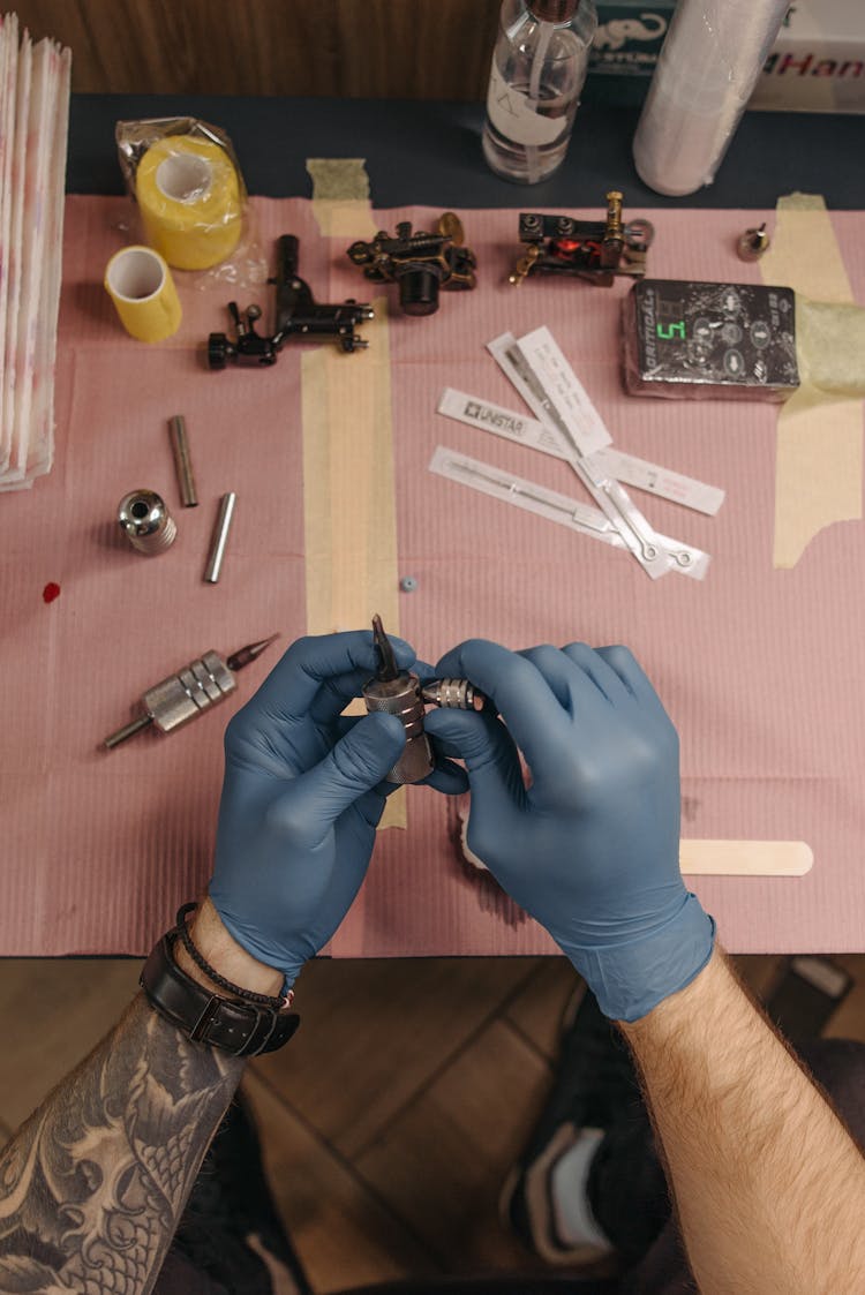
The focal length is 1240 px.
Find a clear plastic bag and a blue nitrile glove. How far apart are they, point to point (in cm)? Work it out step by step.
Clear plastic bag: at (190, 198), depth ≈ 68.2 cm
Blue nitrile glove: at (581, 811), depth ≈ 57.7 cm
Difference across the image ≈ 38.0 cm
Depth difference = 68.2 - 57.7 = 10.5 cm
Distance = sqrt(difference across the image^2 + depth difference^2) = sqrt(38.0^2 + 10.5^2) = 39.4 cm
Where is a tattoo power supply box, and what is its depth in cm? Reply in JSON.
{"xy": [709, 340], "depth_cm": 69.9}
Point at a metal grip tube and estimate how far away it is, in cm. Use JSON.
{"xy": [411, 722], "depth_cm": 58.0}
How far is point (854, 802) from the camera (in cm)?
68.0
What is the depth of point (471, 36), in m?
0.720
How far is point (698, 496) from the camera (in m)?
0.708
